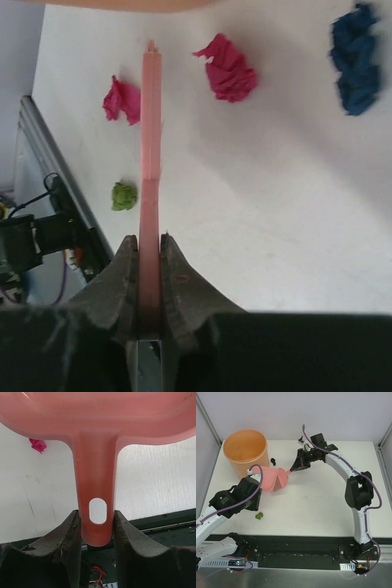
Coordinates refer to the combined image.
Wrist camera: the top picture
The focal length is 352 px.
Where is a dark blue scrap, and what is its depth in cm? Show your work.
Pixel: (356, 69)
Edge pixels: (332, 60), (374, 57)
Apparent span = √((374 − 332)² + (60 − 57)²) = 42 px
True span ≈ 2.3 cm
Depth = focal length × true span / apparent span = 352 × 2.3 / 42 = 19.3 cm
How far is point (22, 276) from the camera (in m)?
1.012
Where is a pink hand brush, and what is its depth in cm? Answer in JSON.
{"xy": [150, 156], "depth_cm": 13.1}
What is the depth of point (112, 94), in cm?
41.6
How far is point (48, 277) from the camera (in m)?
0.806
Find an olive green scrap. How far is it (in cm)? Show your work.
Pixel: (123, 197)
Edge pixels: (124, 180), (124, 210)
Apparent span = 210 − 180 = 30 px
True span ≈ 3.7 cm
Depth = focal length × true span / apparent span = 352 × 3.7 / 30 = 43.4 cm
